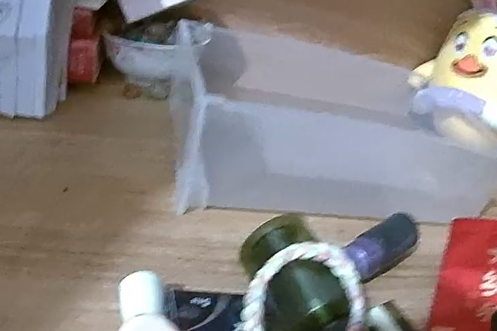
For an arm entering from the left edge of the camera's view, which of the yellow bunny-eared plush or the white cap seen at (140, 291) is first in line?
A: the yellow bunny-eared plush
B: the white cap
B: the white cap
Seen from the camera, in which direction would pushing the white cap seen at (140, 291) sideways never bring it nearer to the yellow bunny-eared plush: right or left?
A: right
B: left
B: left
Suppose we store range-from-camera for the white cap seen at (140, 291) and the yellow bunny-eared plush. Which gets the minimum of the two ranges, the yellow bunny-eared plush or the white cap seen at (140, 291)?
A: the white cap
B: the yellow bunny-eared plush
A: the white cap
For the white cap seen at (140, 291) and the yellow bunny-eared plush to be equally far from the camera by moving only the yellow bunny-eared plush, should the yellow bunny-eared plush go toward the camera or away from the camera?
A: toward the camera
B: away from the camera
A: toward the camera
